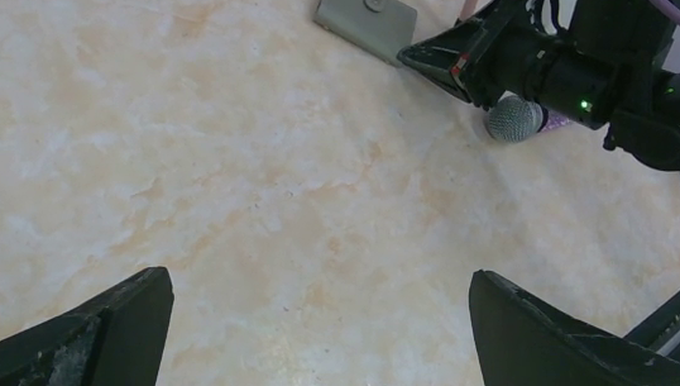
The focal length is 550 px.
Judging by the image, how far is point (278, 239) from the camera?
1.466 ft

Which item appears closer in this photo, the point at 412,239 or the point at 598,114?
the point at 598,114

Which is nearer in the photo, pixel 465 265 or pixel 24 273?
pixel 24 273

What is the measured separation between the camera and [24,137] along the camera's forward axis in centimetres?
39.4

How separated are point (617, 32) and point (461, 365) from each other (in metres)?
0.291

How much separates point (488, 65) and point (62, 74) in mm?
363

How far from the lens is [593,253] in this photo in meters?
0.599

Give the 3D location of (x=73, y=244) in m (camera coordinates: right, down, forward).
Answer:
(-0.189, 0.037, 0.378)

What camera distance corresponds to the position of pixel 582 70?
45.0 centimetres

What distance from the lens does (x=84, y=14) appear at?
0.456m

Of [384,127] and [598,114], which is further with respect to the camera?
[384,127]

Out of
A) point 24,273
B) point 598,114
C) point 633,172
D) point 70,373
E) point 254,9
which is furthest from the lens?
point 633,172

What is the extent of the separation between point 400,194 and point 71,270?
291 mm

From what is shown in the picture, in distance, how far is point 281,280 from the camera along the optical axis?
434mm

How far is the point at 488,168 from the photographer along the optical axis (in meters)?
0.583

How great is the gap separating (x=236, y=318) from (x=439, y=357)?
0.587 ft

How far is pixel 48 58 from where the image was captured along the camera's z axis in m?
0.427

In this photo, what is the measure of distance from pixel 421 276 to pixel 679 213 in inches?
16.09

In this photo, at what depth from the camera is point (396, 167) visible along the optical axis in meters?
0.531

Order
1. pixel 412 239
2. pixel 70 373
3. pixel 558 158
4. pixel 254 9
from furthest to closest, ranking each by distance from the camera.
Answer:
pixel 558 158, pixel 254 9, pixel 412 239, pixel 70 373

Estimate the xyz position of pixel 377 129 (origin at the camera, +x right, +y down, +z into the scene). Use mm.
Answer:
(36, -62, 541)

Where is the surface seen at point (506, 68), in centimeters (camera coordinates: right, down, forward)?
(14.7, -10.9, 49.5)

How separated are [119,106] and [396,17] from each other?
1.000 ft
